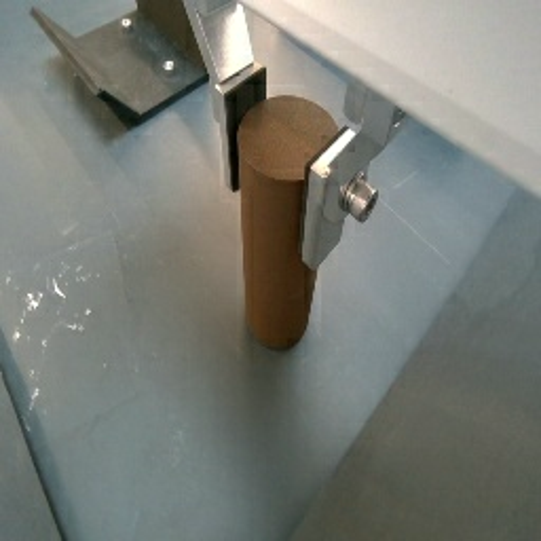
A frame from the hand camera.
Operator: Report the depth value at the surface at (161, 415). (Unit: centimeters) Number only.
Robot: 18.1
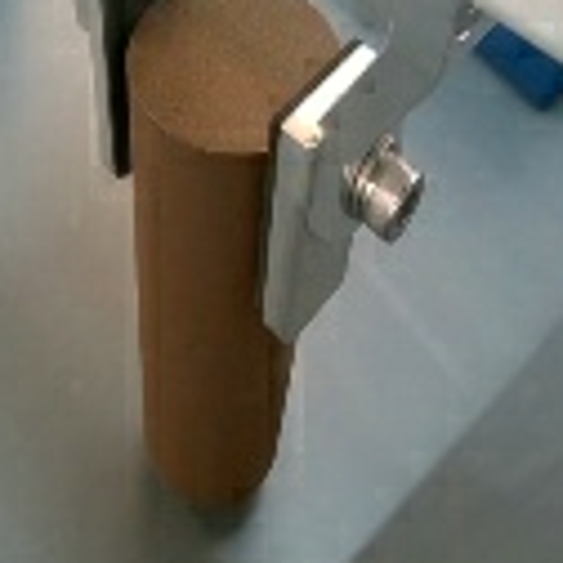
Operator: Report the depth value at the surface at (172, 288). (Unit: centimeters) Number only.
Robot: 14.4
